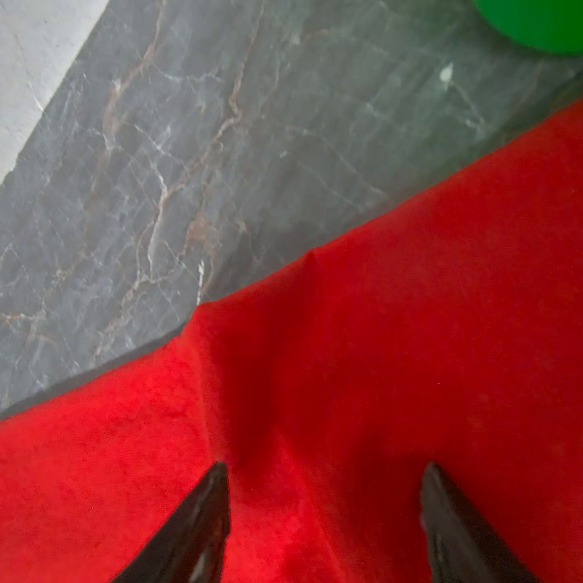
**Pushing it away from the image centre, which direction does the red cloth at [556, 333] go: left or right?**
right

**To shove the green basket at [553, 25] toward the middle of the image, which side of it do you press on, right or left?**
right

